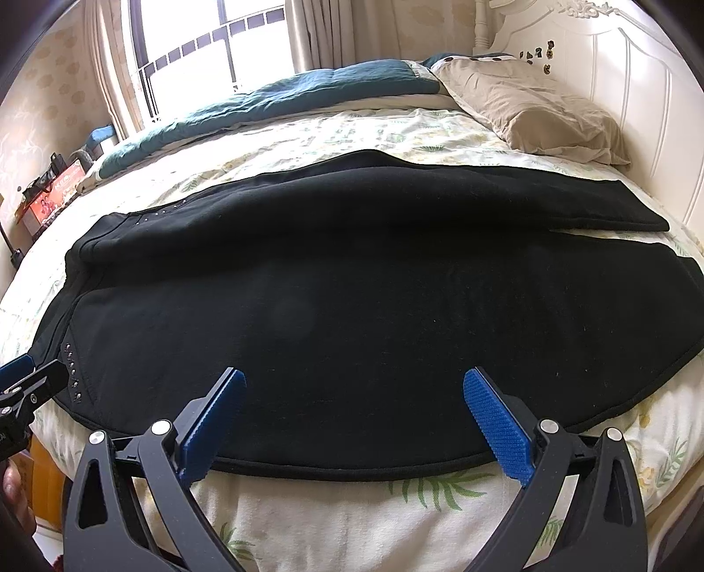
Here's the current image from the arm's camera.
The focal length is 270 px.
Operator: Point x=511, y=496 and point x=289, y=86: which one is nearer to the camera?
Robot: Point x=511, y=496, I think.
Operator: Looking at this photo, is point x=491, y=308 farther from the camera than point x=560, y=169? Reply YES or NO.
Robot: NO.
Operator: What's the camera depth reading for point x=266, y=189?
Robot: 7.7 inches or so.
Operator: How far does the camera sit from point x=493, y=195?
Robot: Estimated at 7.4 inches.
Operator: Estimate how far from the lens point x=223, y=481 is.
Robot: It's about 3.9 inches away.
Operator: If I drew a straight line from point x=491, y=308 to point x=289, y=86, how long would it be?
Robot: I get 33.1 inches.
